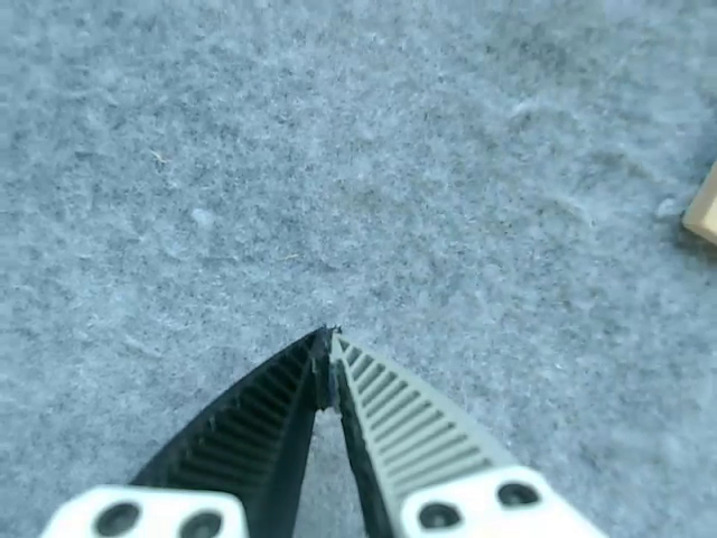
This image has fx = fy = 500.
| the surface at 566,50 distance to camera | 13.1 centimeters |
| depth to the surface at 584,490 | 14.6 centimeters |
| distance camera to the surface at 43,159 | 13.7 centimeters |
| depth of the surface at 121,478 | 14.6 centimeters |
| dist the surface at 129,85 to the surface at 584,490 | 16.8 centimeters |
